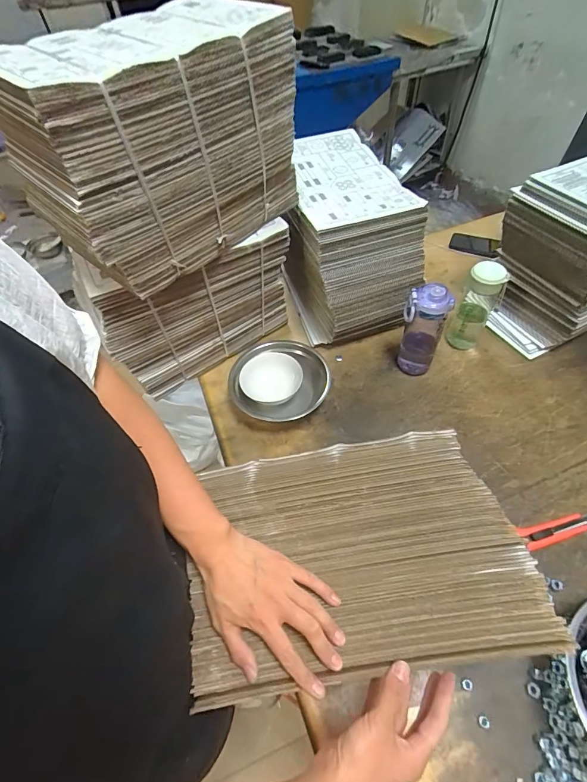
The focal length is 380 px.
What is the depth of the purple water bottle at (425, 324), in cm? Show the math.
Edge pixels: (438, 283), (403, 373)
Real size ~ 20.3 cm
Size in pixels = sqrt((438 - 403)**2 + (373 - 283)**2) = 97 px
Depth = focal length * real size / size in pixels = 380 * 20.3 / 97 = 79.5 cm
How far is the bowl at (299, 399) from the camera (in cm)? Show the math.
Edge pixels: (228, 381), (331, 381)
Real size ~ 22.2 cm
Size in pixels = 331 - 228 = 103 px
Depth = focal length * real size / size in pixels = 380 * 22.2 / 103 = 81.9 cm
